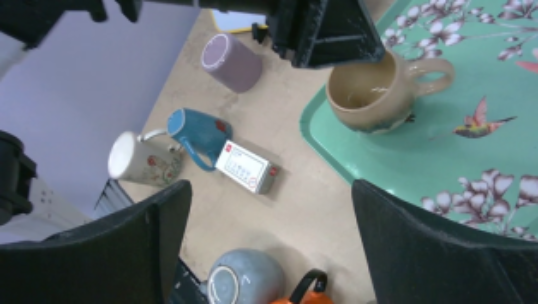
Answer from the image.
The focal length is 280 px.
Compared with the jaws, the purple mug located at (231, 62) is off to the left.
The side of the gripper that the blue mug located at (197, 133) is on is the left.
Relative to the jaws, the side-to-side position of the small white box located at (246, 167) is 44 mm left.
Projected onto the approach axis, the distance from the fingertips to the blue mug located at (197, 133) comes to 255 mm.
